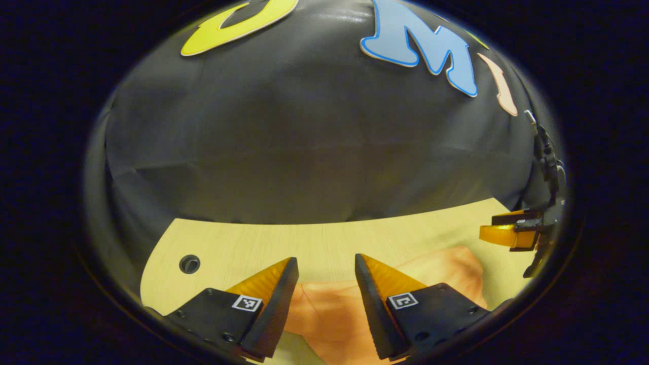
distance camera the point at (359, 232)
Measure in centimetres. Roughly 29.9 centimetres.
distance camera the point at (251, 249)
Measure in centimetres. Roughly 25.1 centimetres.
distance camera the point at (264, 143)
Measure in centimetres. Roughly 23.2 centimetres.
